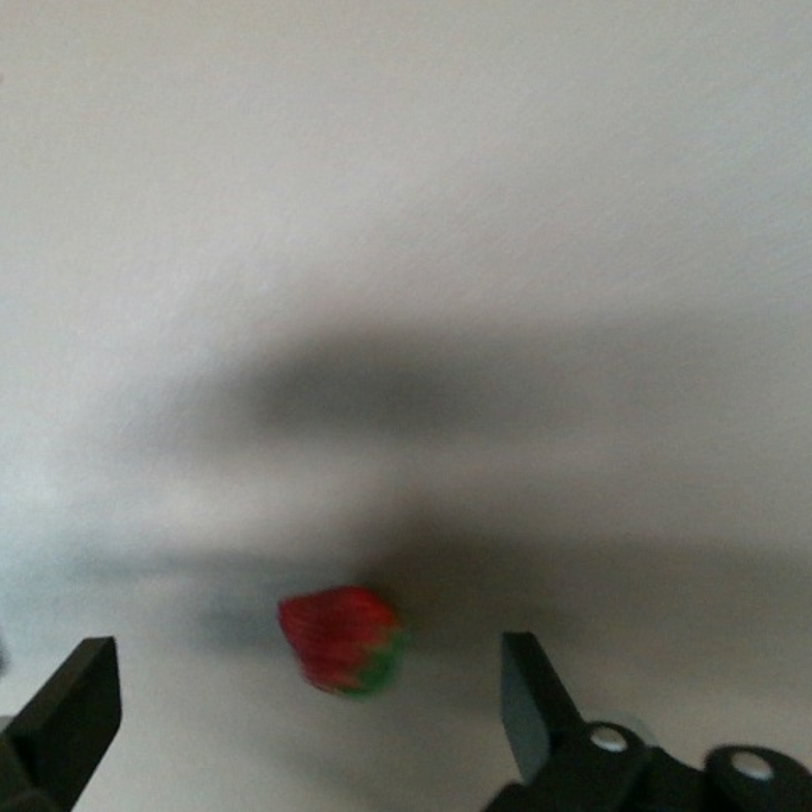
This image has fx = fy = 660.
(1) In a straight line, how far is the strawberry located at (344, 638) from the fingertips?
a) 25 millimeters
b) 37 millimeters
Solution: b
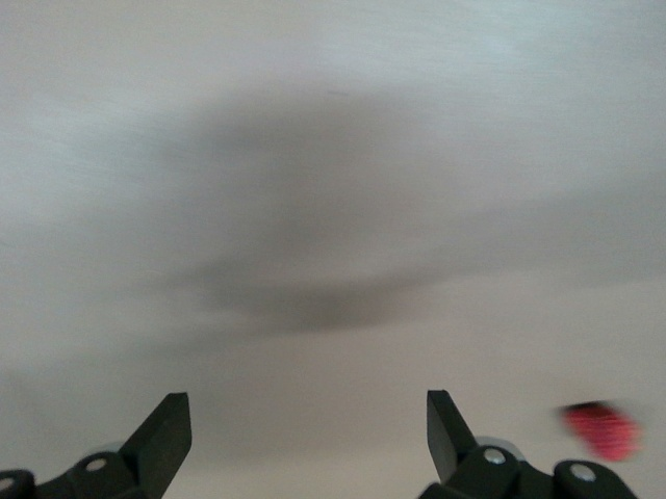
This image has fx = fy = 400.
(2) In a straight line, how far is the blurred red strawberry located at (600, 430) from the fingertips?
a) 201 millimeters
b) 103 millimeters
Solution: a
